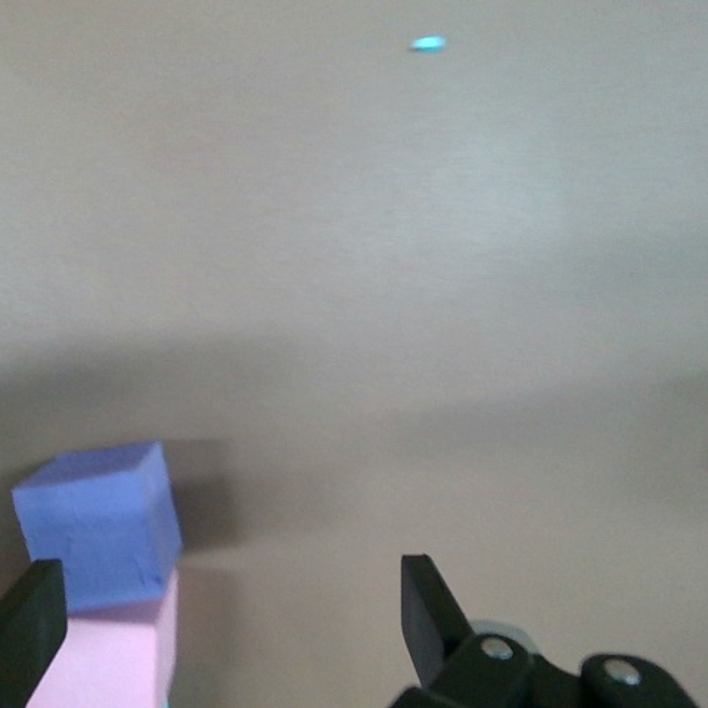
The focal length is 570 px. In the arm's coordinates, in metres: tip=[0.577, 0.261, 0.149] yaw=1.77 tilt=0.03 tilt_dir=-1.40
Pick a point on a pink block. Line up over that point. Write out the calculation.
Pink block: pixel (115, 660)
Going straight down, the gripper lands at: (256, 433)
Gap right in the image ≈ -0.064 m
Gap up in the image ≈ -0.092 m
Image right, in the arm's axes = (cos(yaw), sin(yaw)) = (cos(1.77), sin(1.77)) = (-0.198, 0.980)
Image up, in the arm's axes = (-sin(yaw), cos(yaw)) = (-0.980, -0.198)
Move = gap right · image right + gap up · image up = -0.064 · (-0.198, 0.980) + (-0.092) · (-0.980, -0.198) = (0.103, -0.045) m
Target = tip + move = (0.577, 0.261) + (0.103, -0.045) = (0.680, 0.216) m
Distance to move = √(0.103² + (-0.045)²) = 0.112 m
Lined up before moving (within 0.02 m)? 0.112 ≥ 0.02, so no
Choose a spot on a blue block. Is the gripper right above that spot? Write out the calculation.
Blue block: pixel (96, 509)
Going straight down, the gripper lands at: (256, 433)
Gap right in the image ≈ -0.070 m
Gap up in the image ≈ -0.019 m
Image right, in the arm's axes = (cos(yaw), sin(yaw)) = (cos(1.77), sin(1.77)) = (-0.198, 0.980)
Image up, in the arm's axes = (-sin(yaw), cos(yaw)) = (-0.980, -0.198)
Move = gap right · image right + gap up · image up = -0.070 · (-0.198, 0.980) + (-0.019) · (-0.980, -0.198) = (0.032, -0.065) m
Target = tip + move = (0.577, 0.261) + (0.032, -0.065) = (0.609, 0.196) m
Distance to move = √(0.032² + (-0.065)²) = 0.072 m
Lined up (within 0.02 m)? 0.072 ≥ 0.02, so no
